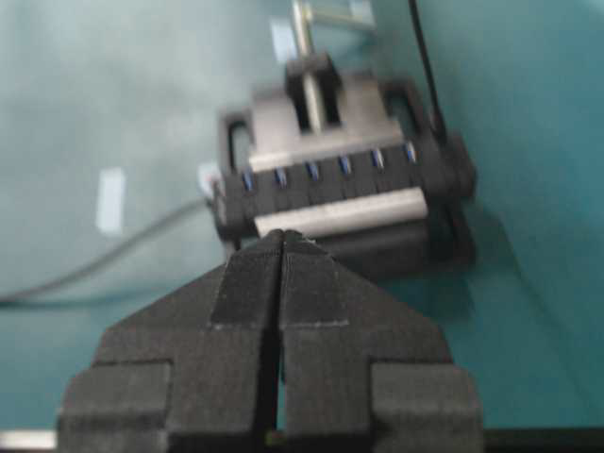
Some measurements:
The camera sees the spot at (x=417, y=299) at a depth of 38.6 centimetres.
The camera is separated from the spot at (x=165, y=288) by 41.7 centimetres.
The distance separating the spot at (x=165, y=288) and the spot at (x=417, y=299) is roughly 16.8 centimetres.
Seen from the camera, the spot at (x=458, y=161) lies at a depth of 37.5 centimetres.
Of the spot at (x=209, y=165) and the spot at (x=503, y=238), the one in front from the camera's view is the spot at (x=503, y=238).
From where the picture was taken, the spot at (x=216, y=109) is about 51.7 centimetres away.
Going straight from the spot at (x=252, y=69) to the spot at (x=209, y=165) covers 11.4 centimetres.
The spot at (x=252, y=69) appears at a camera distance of 54.1 centimetres.
